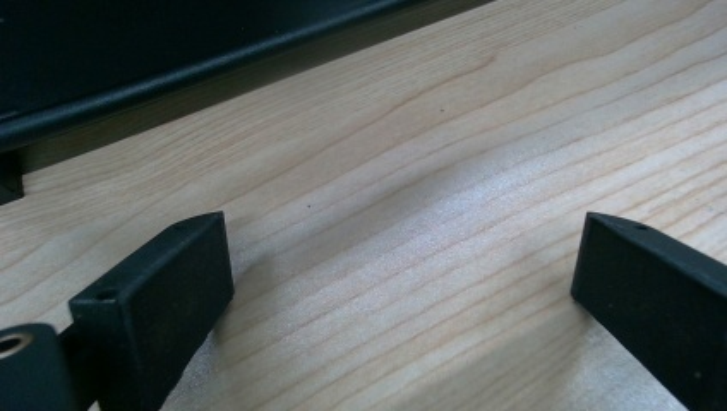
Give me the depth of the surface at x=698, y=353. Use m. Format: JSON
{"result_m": 0.065}
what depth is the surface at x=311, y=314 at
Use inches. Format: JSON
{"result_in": 4.6}
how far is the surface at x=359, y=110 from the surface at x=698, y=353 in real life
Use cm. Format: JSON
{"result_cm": 11.9}
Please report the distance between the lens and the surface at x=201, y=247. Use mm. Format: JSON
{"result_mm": 78}
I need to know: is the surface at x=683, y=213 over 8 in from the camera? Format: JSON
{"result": false}
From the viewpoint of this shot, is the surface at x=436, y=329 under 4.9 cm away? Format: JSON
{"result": false}
